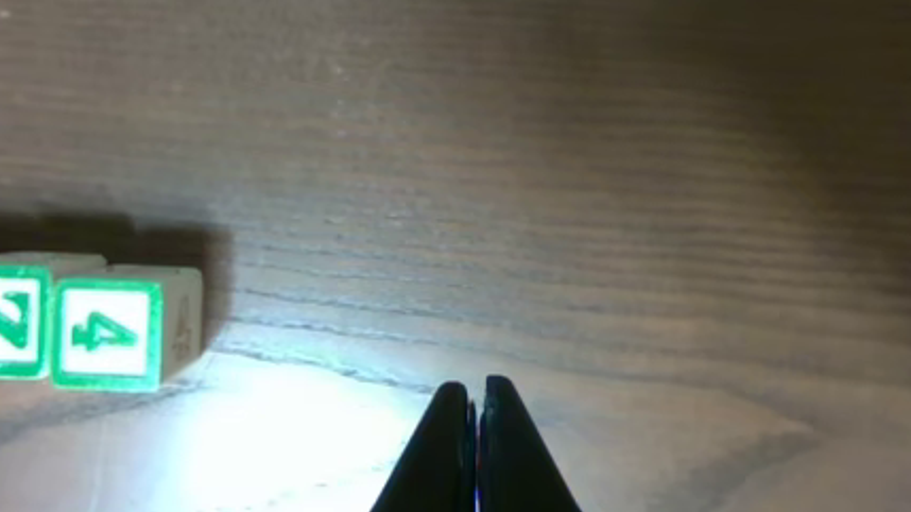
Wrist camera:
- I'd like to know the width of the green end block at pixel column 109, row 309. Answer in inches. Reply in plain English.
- Around 1.1 inches across.
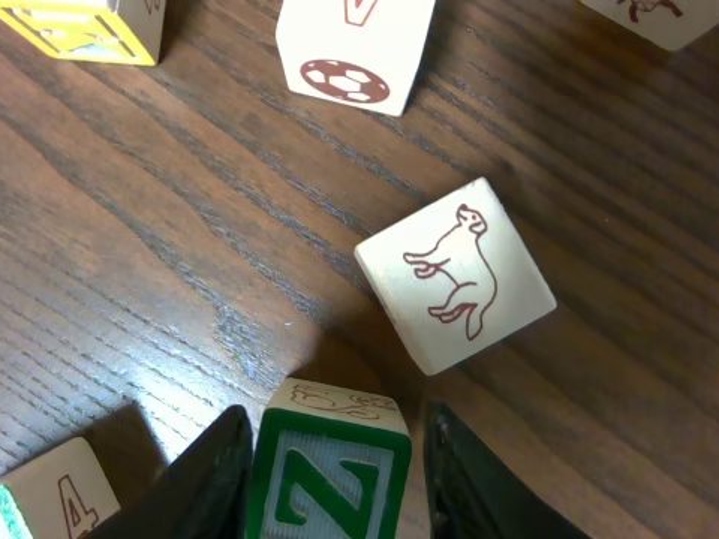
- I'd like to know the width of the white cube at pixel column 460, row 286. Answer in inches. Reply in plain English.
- Around 1.2 inches across.
